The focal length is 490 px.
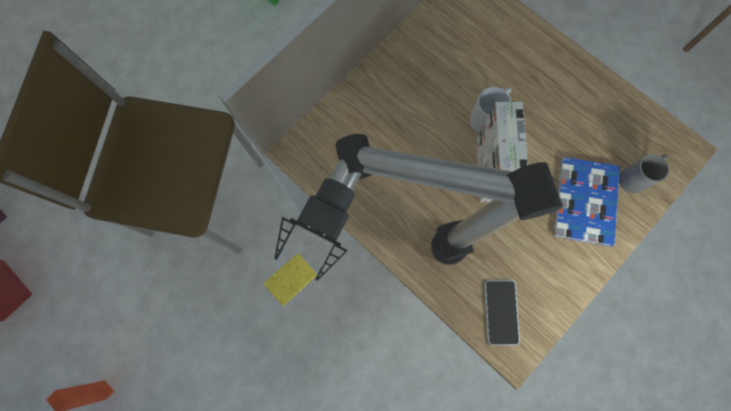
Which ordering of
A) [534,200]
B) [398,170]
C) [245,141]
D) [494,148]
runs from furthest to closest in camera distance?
[245,141] > [494,148] > [398,170] > [534,200]

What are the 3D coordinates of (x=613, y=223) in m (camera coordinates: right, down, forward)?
(0.622, 0.044, 1.221)

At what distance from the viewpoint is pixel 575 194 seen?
124.1 cm

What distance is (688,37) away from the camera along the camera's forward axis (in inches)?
85.80

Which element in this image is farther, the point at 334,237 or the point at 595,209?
the point at 595,209

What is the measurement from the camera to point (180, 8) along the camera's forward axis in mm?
2290

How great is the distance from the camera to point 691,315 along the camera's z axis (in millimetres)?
1892

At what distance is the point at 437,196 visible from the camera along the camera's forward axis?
1270 mm

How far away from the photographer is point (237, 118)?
108.1cm

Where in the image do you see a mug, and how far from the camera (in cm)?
(650, 169), 122.6 cm

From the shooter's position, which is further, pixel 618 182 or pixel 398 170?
pixel 618 182

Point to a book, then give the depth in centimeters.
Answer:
[587,201], 123.6 centimeters

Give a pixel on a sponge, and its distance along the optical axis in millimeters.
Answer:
(290, 279), 936 millimeters

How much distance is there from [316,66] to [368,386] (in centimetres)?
123.9

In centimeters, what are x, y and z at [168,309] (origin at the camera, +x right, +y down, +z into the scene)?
(-79.2, 41.8, 195.4)

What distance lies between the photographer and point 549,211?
0.797 meters

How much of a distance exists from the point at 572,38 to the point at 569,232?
134.3 cm

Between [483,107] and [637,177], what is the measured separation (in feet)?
1.375

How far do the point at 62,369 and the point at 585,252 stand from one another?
1.948 meters

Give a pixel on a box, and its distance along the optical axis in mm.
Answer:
(502, 139), 1063 mm

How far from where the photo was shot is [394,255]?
123.6cm
